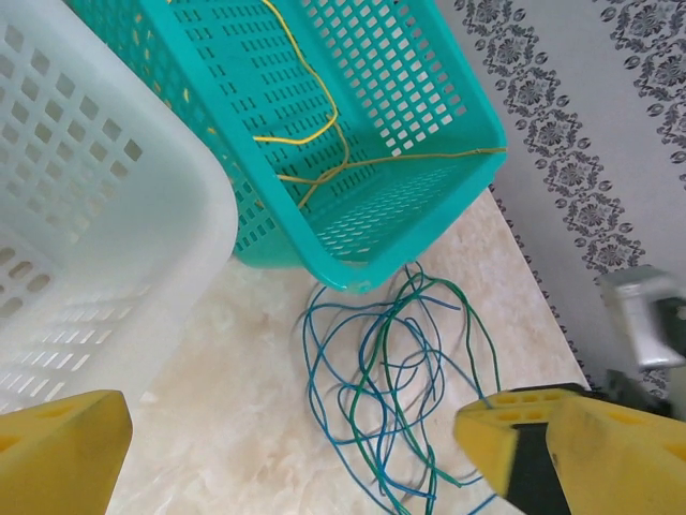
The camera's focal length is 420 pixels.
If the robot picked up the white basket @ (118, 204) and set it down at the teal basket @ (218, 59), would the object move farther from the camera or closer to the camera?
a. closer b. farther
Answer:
b. farther
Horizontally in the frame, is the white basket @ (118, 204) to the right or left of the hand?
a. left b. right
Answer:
a. left
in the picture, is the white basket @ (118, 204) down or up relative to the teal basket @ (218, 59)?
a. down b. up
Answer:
a. down
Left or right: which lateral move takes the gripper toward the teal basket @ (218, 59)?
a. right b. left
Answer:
b. left
